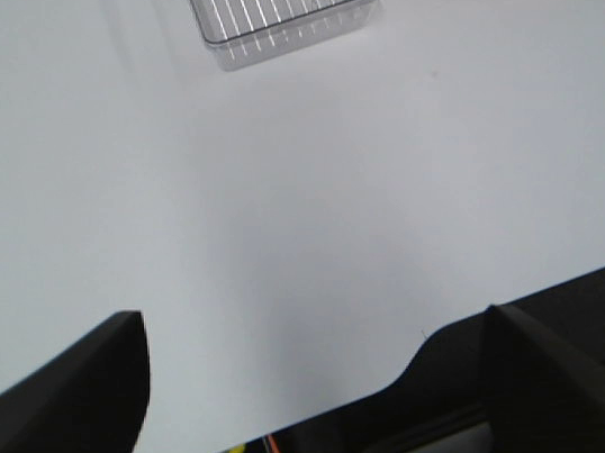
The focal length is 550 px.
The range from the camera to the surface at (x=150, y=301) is 38.4 centimetres.
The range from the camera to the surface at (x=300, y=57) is 41.7 centimetres.
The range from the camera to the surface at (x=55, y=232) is 39.1 centimetres.
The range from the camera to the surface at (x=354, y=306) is 38.5 centimetres.
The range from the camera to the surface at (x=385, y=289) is 38.7 centimetres.
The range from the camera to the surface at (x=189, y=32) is 41.9 centimetres.
